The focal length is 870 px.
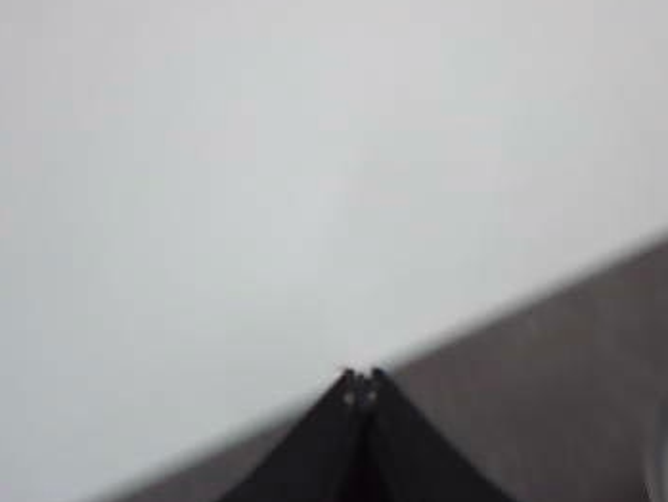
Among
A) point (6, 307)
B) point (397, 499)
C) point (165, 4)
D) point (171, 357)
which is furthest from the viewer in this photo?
point (171, 357)

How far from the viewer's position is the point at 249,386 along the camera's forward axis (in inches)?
32.96

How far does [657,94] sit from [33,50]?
23.20 inches

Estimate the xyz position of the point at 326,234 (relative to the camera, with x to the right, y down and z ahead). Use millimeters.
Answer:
(-7, -15, 805)

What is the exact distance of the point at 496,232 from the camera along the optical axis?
86.4cm

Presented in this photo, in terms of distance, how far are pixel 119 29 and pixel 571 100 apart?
429 millimetres

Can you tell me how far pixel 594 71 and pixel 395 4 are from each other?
0.731 feet

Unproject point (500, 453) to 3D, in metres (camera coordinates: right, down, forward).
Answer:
(0.133, 0.161, 0.694)

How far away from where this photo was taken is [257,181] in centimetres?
76.2

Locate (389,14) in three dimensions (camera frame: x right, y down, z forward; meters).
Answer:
(0.048, -0.205, 0.743)

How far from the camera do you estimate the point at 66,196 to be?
0.707 m

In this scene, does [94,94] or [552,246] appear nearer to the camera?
[94,94]

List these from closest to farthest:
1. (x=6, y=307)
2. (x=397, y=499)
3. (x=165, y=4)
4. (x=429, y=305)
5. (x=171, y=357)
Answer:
1. (x=397, y=499)
2. (x=165, y=4)
3. (x=6, y=307)
4. (x=171, y=357)
5. (x=429, y=305)

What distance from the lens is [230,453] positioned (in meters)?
0.826

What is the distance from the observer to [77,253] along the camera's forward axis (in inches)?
28.67

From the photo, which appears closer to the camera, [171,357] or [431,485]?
[431,485]

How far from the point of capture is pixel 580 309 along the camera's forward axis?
83.7 centimetres

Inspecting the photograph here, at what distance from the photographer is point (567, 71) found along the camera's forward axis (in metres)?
0.822

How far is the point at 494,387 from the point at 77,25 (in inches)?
18.07

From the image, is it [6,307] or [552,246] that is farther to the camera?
[552,246]

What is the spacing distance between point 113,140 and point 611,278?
0.499m

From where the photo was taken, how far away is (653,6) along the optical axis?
2.712ft

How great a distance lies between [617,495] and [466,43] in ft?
1.324
